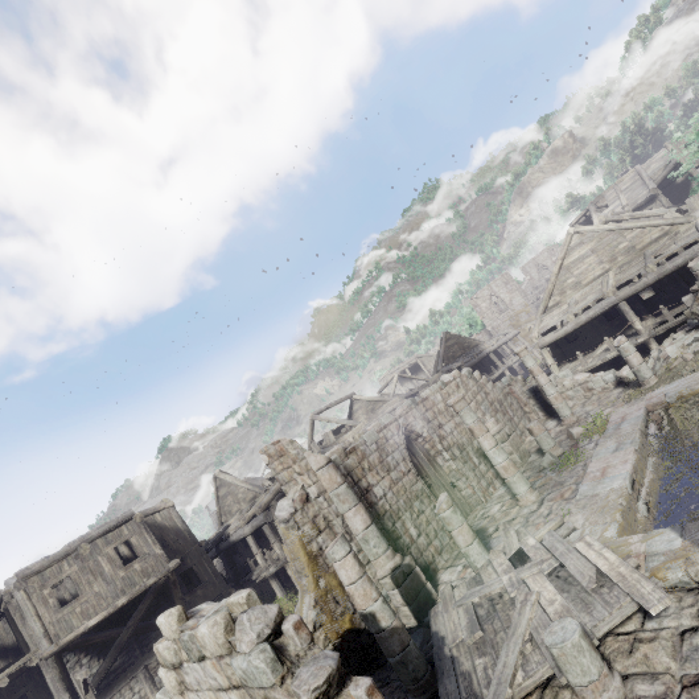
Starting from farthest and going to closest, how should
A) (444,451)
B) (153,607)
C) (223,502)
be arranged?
(223,502) > (153,607) > (444,451)

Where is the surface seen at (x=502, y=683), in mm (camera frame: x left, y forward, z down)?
(-2392, 6320, 5212)

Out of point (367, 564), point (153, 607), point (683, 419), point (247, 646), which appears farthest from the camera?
point (153, 607)

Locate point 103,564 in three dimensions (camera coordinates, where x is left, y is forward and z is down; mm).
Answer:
(10117, 17454, 8956)

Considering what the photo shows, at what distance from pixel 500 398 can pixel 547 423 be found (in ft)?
8.44

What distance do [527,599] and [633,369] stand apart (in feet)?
40.9

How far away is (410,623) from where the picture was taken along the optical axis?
1063 cm

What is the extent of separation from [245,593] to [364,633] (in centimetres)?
658

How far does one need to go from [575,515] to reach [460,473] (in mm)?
5955

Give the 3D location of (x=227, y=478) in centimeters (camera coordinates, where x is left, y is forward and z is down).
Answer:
(780, 2729, 846)

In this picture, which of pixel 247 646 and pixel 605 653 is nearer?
pixel 247 646

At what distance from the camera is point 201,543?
2184 cm

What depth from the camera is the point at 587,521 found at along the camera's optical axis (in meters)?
9.26

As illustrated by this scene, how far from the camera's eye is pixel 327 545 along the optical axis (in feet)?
35.7

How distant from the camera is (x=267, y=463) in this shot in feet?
39.7

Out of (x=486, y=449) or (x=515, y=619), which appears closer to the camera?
(x=515, y=619)

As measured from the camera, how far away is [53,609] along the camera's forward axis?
15.9m

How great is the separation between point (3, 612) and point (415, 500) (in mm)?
20863

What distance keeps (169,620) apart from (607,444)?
12273 mm

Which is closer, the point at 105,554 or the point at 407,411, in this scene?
the point at 407,411

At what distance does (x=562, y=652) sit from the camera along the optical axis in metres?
5.63

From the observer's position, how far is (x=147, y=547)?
61.0 ft

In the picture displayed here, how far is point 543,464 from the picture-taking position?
49.7ft
